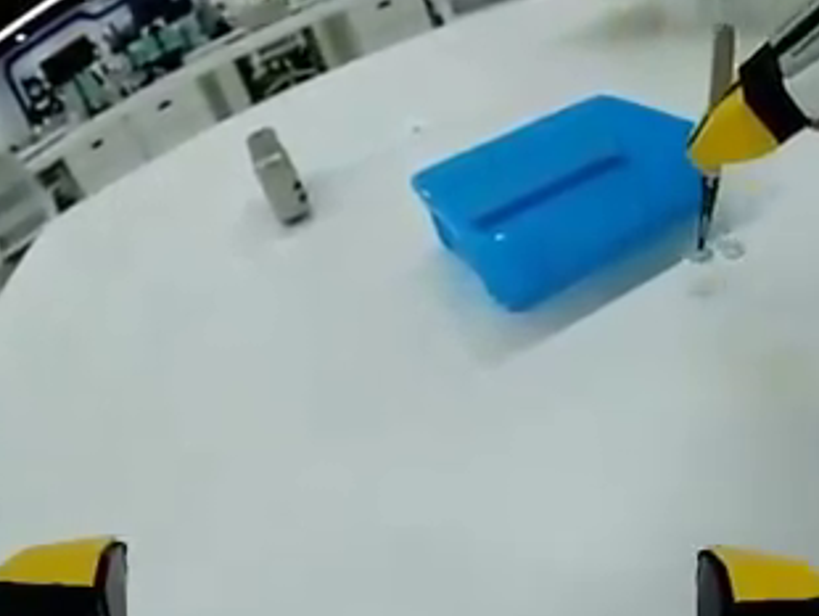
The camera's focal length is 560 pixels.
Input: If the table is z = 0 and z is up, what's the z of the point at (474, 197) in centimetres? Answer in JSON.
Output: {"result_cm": 2.1}
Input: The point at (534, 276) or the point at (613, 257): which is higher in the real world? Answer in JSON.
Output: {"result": "point at (534, 276)"}
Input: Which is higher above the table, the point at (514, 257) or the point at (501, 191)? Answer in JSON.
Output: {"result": "point at (514, 257)"}
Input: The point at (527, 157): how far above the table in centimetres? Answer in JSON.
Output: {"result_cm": 3.1}
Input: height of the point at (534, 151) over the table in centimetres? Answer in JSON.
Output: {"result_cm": 3.4}
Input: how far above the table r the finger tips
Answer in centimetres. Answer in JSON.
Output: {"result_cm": 9.4}
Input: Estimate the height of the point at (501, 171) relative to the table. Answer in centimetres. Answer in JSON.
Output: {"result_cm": 3.0}
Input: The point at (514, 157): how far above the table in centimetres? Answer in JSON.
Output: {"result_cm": 3.5}
